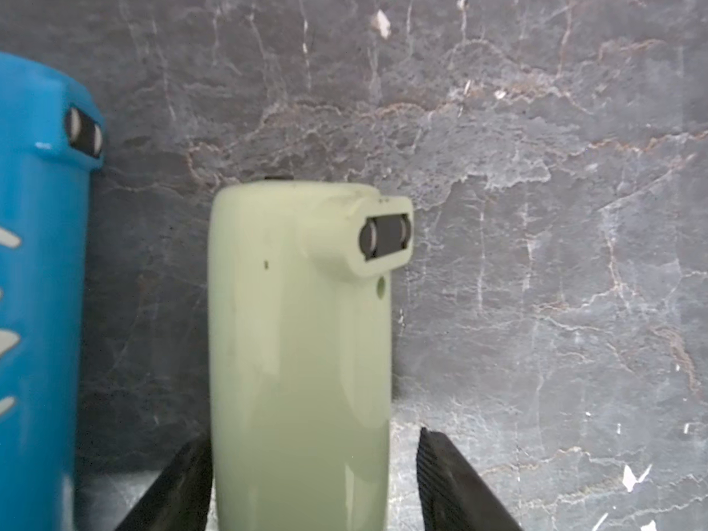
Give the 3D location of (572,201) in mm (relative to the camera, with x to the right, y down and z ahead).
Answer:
(60, -17, 113)

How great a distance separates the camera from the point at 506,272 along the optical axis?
4.37 inches

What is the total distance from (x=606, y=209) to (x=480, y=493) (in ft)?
0.28

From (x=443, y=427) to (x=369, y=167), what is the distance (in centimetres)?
7.2

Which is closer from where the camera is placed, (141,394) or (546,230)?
(141,394)

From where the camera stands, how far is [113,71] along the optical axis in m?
0.07

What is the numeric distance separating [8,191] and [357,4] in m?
0.08

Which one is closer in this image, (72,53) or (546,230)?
(72,53)

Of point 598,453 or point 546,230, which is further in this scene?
point 598,453

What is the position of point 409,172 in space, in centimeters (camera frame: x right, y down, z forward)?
(1.3, -2.2, 9.7)

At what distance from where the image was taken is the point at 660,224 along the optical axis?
4.87 inches

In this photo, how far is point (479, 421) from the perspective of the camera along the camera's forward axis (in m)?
0.12

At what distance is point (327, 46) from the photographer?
86mm

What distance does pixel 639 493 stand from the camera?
14.3 cm

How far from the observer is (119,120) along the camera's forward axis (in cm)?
7.6

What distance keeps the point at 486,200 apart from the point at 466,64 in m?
0.03

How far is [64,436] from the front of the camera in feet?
0.21

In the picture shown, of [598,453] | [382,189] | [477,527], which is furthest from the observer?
[598,453]

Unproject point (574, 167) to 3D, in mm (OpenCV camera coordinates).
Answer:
(60, -26, 111)

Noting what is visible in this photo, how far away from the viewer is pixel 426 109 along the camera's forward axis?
95 mm

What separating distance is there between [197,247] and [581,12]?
0.11 m

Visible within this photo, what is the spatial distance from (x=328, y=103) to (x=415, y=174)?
2.7 cm

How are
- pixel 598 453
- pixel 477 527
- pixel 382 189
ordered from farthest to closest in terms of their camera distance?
pixel 598 453, pixel 382 189, pixel 477 527
